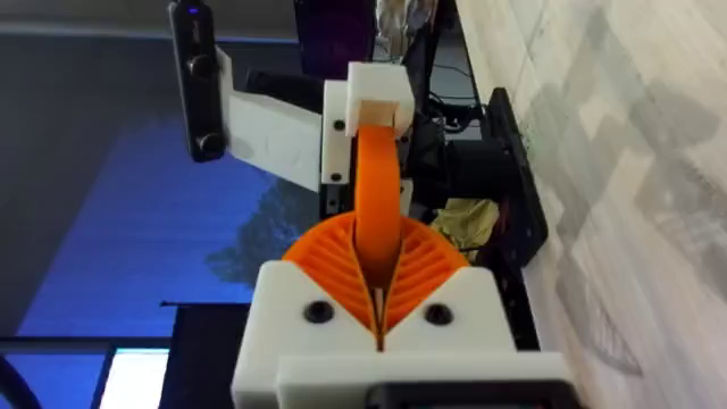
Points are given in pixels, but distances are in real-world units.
The straight-line distance between the spot at pixel (200, 331) and the spot at pixel (667, 58) is 190.9 cm.
Along the optical axis, the spot at pixel (476, 177) is offset behind the spot at pixel (212, 58) by 10.9 cm.
The range from the camera to the spot at pixel (200, 331) is 178.9 cm.
The camera is separated from the spot at pixel (677, 383) by 21.8 cm.
From the spot at pixel (297, 200) to the spot at pixel (476, 177) it is 209.9 cm.
The vector from the spot at pixel (212, 58) to the spot at pixel (566, 69) has a length of 27.9 cm.
Depth-wise, of the spot at pixel (667, 58) and the spot at pixel (566, 69), the nearer is the spot at pixel (667, 58).
Looking through the camera, the spot at pixel (297, 200) is about 244.8 cm away.
